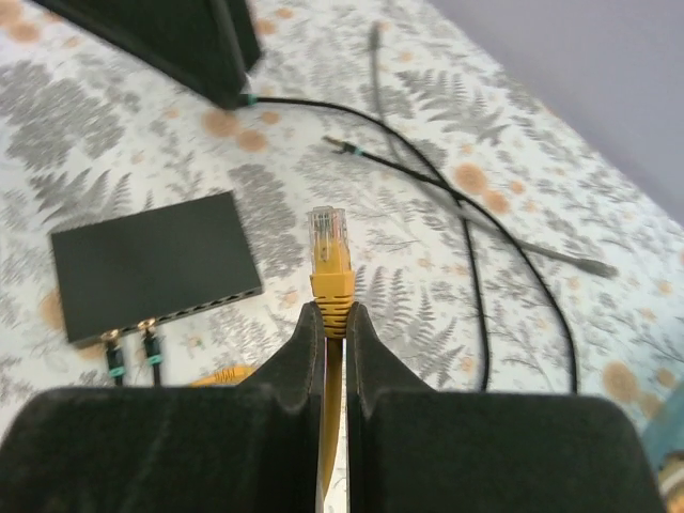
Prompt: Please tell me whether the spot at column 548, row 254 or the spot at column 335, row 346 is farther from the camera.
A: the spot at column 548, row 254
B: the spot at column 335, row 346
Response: A: the spot at column 548, row 254

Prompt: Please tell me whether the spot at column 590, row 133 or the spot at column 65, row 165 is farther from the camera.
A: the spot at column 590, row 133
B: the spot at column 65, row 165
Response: A: the spot at column 590, row 133

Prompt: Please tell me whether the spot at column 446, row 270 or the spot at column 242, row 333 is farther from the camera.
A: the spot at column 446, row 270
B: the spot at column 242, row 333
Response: A: the spot at column 446, row 270

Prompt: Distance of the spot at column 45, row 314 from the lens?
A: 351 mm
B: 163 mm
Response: A: 351 mm

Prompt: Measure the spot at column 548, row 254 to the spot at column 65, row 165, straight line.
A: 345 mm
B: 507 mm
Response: B: 507 mm

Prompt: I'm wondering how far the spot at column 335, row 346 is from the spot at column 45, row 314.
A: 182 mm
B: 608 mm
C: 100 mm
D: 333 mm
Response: D: 333 mm

